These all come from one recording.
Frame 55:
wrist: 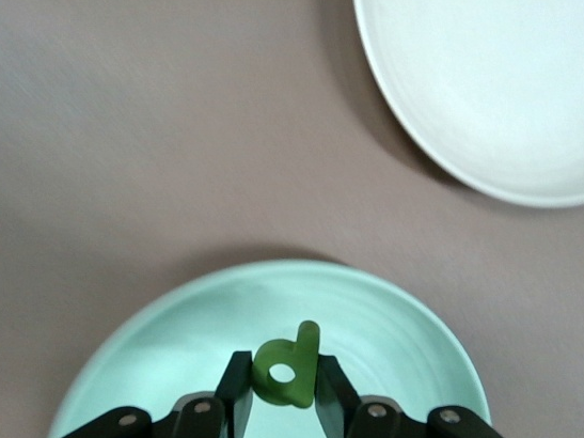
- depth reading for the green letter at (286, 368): 15.7cm
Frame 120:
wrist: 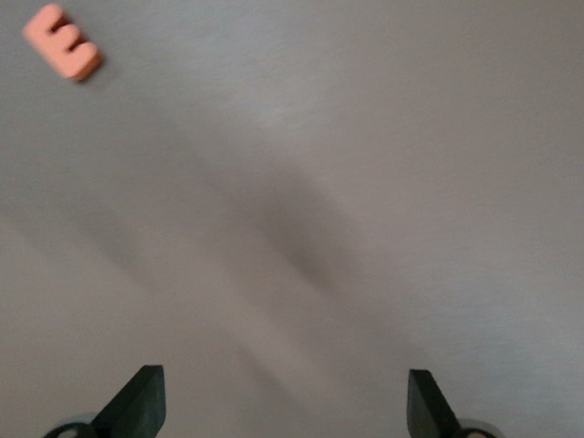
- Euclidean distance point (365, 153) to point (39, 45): 16.7cm
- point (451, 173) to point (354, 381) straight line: 12.4cm
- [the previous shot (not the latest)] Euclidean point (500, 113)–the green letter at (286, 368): 16.7cm
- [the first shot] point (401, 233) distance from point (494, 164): 6.0cm
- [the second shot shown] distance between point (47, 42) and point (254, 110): 10.4cm
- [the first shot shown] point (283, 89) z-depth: 20.1cm
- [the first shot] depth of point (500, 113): 21.2cm
